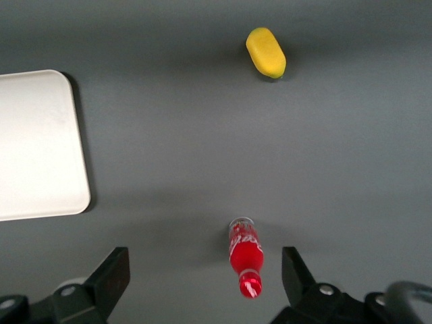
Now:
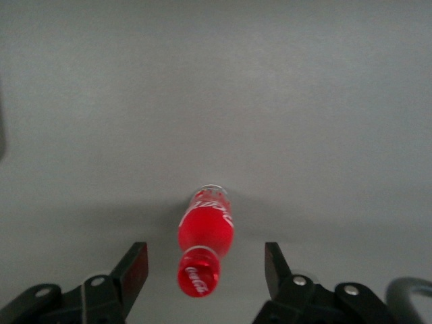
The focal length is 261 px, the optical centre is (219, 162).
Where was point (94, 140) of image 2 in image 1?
[157, 191]
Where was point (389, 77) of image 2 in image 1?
[363, 134]
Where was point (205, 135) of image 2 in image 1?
[235, 183]
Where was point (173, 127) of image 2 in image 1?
[212, 179]
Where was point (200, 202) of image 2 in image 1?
[240, 236]
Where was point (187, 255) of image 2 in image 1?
[243, 276]
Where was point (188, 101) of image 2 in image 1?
[222, 160]
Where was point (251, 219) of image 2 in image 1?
[270, 238]
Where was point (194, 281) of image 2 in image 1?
[249, 290]
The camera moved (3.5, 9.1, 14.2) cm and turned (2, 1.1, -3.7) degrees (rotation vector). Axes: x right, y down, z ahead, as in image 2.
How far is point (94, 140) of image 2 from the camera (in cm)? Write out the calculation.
Match in image 1: (157, 191)
Lens distortion: small
With the camera's turn undone = (157, 191) rotated by (-2, -1.1, 3.7) degrees = (149, 196)
Parallax in y = 196 - 140 = 56 px
Pixels from centre = 196 - 162 = 34 px
Depth = (focal length × move down - pixels from centre × move ahead) / parallax = (261 × 9.1 - 34 × 14.2) / 56 = (2375.1 - 482.8) / 56 = 1892.3 / 56 = 33.8 cm
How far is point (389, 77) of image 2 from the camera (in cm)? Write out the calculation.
Match in image 1: (363, 134)
Lens distortion: small
With the camera's turn undone = (363, 134) rotated by (-2, -1.1, 3.7) degrees = (357, 152)
Parallax in y = 152 - 77 = 75 px
Pixels from centre = 152 - 162 = -10 px
Depth = (focal length × move down - pixels from centre × move ahead) / parallax = (261 × 9.1 - (-10) × 14.2) / 75 = (2375.1 - (-142)) / 75 = 2517.1 / 75 = 33.6 cm
